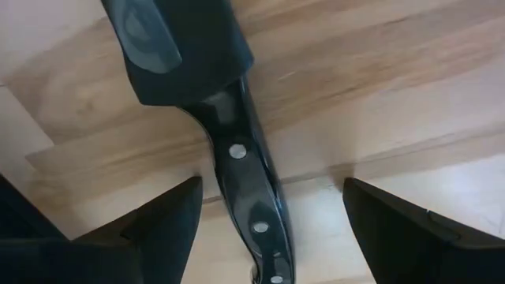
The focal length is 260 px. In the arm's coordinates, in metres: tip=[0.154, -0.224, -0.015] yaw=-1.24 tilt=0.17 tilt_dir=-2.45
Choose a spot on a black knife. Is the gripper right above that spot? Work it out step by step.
Black knife: pixel (248, 196)
Going straight down, the gripper lands at: (277, 189)
Offset right in the picture ≈ -0.013 m
Offset up in the picture ≈ 0.000 m
Picture right, in the arm's axes = (cos(yaw), sin(yaw)) = (cos(-1.24), sin(-1.24)) = (0.325, -0.946)
Picture up, in the arm's axes = (-sin(yaw), cos(yaw)) = (0.946, 0.325)
Move = offset right * picture right + offset up * picture up = -0.013 * (0.325, -0.946) + 0.000 * (0.946, 0.325) = (-0.004, 0.012) m
Target = tip + move = (0.154, -0.224) + (-0.004, 0.012) = (0.150, -0.212) m
Distance to move = sqrt((-0.004)^2 + 0.012^2) = 0.013 m
Lined up (within 0.02 m)? 0.013 < 0.02, so yes
